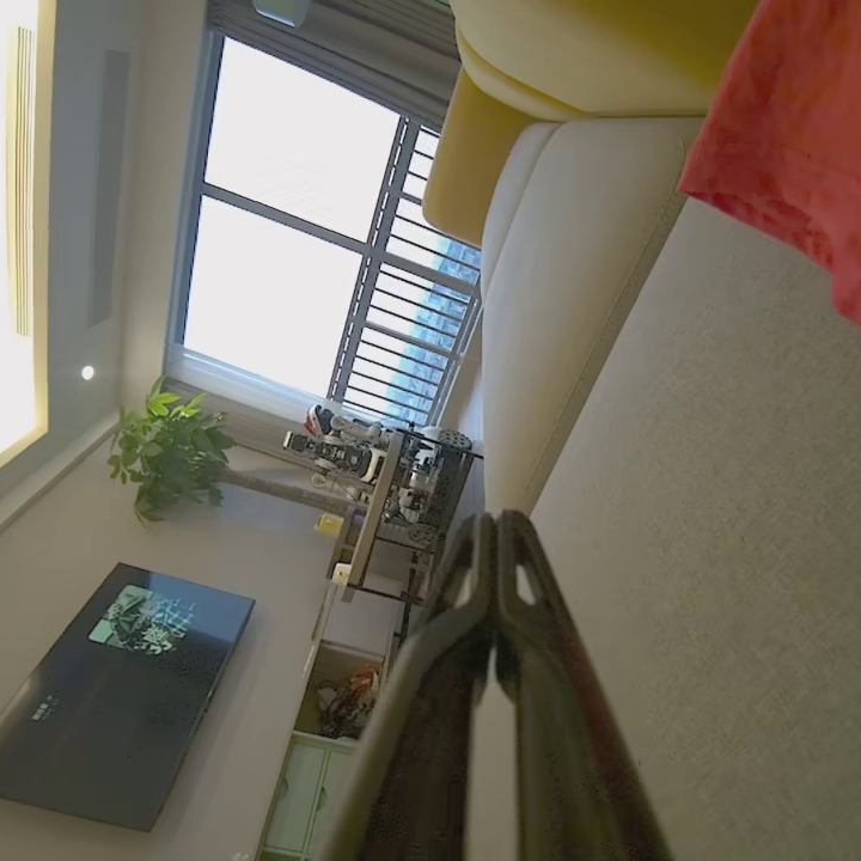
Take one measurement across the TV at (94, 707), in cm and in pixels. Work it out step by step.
Actual span ≈ 101.3 cm
Edges: (49, 808), (156, 573)
Span in the image = √((156 − 49)² + (808 − 573)²) = 258 px
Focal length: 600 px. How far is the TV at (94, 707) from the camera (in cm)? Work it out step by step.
Depth = focal length × actual span / span in the image = 600 × 101.3 / 258 = 235.6 cm
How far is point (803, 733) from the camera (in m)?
0.17
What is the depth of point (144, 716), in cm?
237.2
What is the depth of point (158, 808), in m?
2.16
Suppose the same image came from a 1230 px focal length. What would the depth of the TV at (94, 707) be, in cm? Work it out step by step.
Depth = focal length × actual span / span in the image = 1230 × 101.3 / 258 = 482.9 cm
